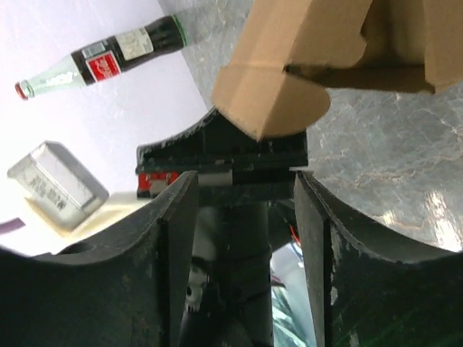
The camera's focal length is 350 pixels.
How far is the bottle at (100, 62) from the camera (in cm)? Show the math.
Real size ≈ 5.9 cm
Opposite edges: (93, 43), (106, 78)
Size in the image = sqrt((106 - 93)^2 + (78 - 43)^2) = 37 px
Distance = focal length * real size / size in the image = 350 * 5.9 / 37 = 55.8 cm
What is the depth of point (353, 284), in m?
0.070
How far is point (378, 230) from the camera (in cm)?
8.6
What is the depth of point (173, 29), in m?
0.617
